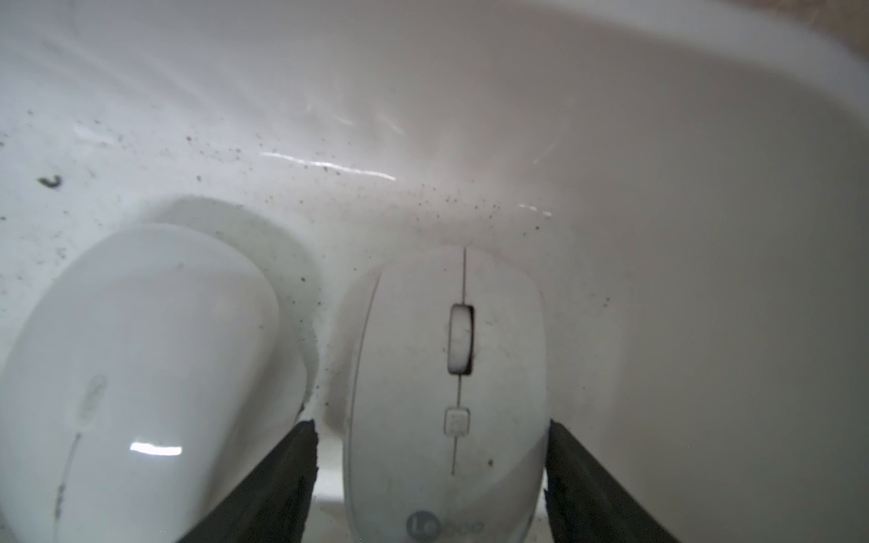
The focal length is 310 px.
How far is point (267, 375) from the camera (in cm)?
8.9
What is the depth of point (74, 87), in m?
0.086
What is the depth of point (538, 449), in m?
0.083
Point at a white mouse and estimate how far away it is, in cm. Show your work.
Position in the image: (448, 413)
Endpoints: (350, 395), (546, 395)
Apparent size = 546 - 350 = 196 px
Physical size: about 5.3 cm
Depth = focal length * physical size / apparent size = 310 * 5.3 / 196 = 8.4 cm
